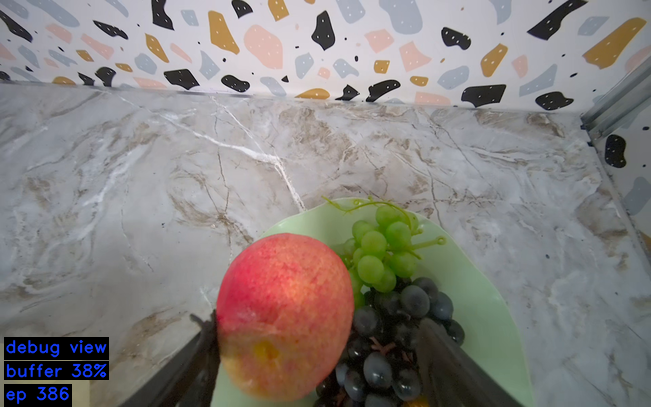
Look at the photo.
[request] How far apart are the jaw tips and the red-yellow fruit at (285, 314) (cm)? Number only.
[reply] 2.3
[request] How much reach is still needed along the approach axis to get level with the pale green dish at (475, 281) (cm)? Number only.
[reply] 7.1
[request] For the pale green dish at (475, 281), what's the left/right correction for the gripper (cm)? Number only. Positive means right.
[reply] 12.0
